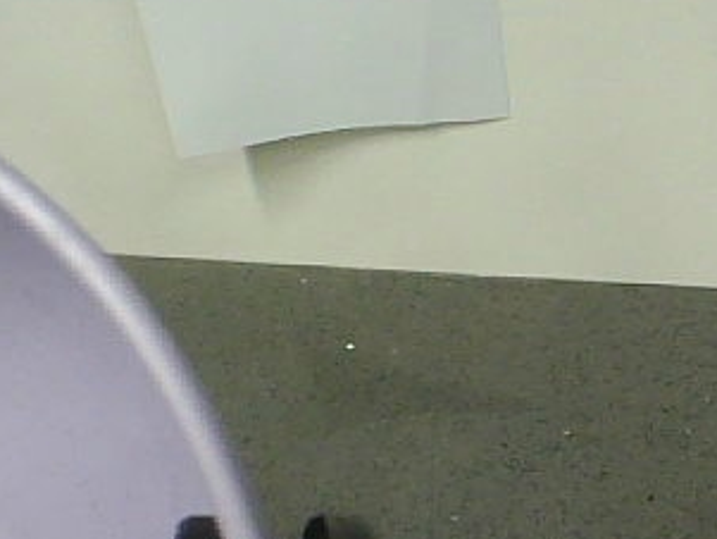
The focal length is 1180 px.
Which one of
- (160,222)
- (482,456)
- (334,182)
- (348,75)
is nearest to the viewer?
(482,456)

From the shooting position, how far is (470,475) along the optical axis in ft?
2.021

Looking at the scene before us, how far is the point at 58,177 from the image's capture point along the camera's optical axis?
888mm

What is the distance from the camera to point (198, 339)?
781 millimetres

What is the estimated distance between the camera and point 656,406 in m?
0.636

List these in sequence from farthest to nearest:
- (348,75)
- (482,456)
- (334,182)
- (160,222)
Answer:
1. (160,222)
2. (334,182)
3. (348,75)
4. (482,456)

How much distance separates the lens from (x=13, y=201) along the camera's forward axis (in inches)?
4.46

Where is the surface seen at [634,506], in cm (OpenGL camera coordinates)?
(13.3, -11.5, -57.7)

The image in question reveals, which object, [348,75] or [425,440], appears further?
[348,75]

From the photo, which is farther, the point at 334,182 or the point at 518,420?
the point at 334,182

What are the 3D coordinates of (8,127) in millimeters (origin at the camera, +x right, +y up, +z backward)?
(-266, 108, -881)

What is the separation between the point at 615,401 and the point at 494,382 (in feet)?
0.231

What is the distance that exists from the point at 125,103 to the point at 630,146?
349mm

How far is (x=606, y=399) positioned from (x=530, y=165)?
15.6 cm

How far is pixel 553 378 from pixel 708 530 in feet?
0.469

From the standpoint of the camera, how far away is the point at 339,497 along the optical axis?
620 mm

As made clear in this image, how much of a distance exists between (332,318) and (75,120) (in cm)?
24.9

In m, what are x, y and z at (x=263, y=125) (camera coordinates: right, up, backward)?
(-0.059, 0.089, -0.728)

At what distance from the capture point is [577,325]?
0.712 meters

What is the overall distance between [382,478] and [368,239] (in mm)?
221

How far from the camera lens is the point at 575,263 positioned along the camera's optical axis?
29.53 inches

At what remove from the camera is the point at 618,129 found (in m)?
0.688

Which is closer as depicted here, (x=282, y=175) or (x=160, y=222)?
(x=282, y=175)
